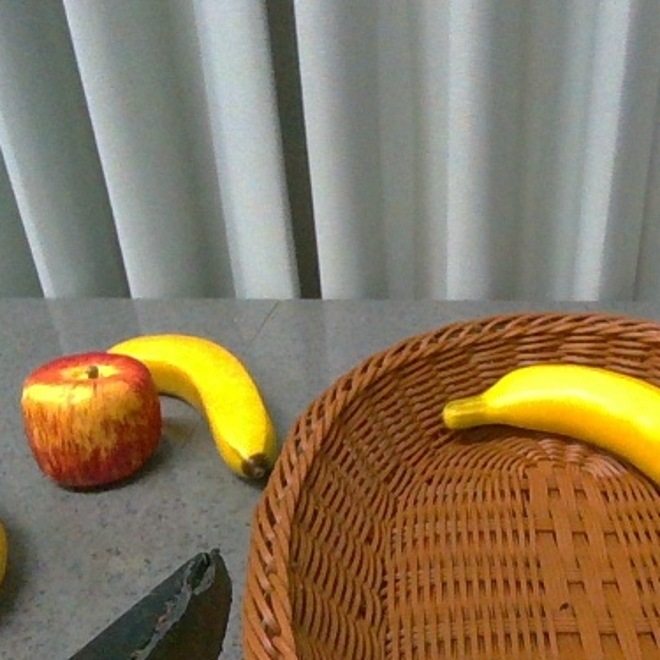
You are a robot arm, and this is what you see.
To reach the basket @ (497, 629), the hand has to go right.
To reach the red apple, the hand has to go left.
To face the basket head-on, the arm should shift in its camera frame down.
